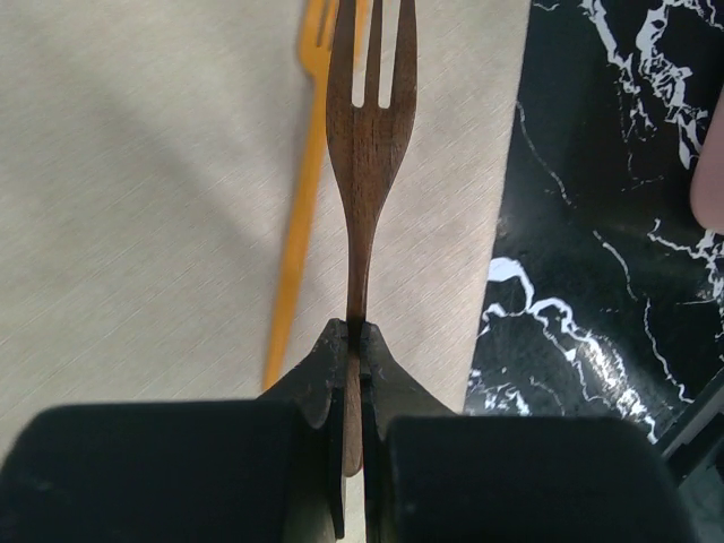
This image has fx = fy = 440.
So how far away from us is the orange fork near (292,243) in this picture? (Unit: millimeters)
176
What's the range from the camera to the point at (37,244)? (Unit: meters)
0.15
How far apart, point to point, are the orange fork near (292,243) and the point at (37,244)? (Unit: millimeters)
87
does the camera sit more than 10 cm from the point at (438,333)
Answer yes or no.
yes
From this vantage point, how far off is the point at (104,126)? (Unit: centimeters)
15
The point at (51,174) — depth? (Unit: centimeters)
15
